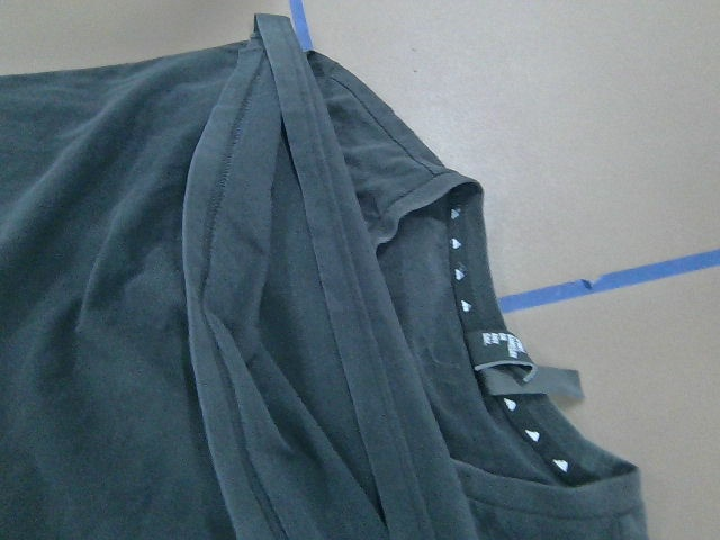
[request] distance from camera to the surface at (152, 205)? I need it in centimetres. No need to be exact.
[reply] 29 centimetres.
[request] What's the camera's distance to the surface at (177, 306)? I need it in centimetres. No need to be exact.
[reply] About 27 centimetres.
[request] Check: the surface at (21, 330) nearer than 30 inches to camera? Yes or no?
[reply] yes
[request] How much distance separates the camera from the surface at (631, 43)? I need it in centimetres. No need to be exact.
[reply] I'd estimate 38 centimetres.
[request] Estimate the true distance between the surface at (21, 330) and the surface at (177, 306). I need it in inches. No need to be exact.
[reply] It's about 3 inches.
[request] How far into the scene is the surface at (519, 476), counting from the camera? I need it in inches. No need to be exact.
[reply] Looks like 10 inches.
